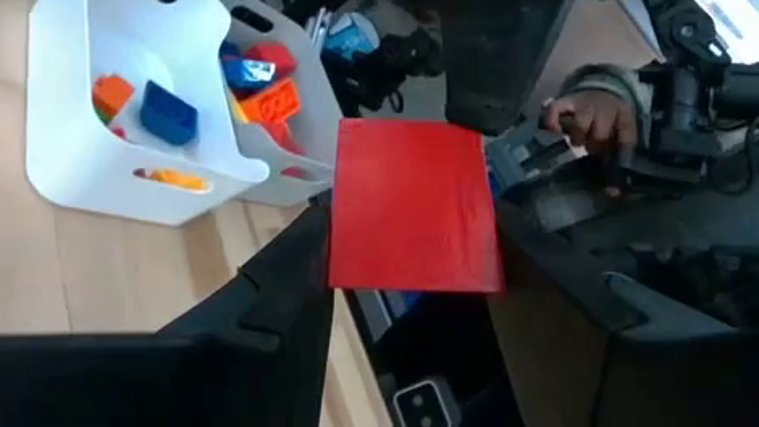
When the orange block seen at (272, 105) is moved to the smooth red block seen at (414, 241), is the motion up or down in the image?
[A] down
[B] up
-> A
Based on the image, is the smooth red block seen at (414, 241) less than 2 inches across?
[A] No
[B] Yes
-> B
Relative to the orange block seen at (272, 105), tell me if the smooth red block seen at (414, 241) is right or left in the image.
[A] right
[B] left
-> A
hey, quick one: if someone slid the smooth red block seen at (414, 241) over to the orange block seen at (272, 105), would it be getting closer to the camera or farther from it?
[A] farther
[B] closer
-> A
